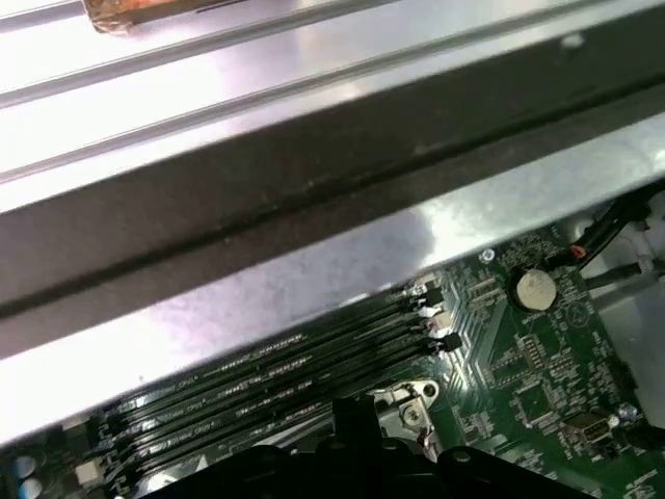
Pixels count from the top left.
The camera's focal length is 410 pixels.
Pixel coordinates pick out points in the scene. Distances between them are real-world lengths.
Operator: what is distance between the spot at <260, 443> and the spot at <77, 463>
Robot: 68 mm.
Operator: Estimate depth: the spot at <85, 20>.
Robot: 212 mm.
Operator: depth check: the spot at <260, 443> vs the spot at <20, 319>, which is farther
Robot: The spot at <260, 443>.
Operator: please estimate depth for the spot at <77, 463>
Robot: 151 mm.
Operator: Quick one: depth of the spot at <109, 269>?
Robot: 35 mm.
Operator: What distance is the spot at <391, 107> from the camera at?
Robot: 40 mm.
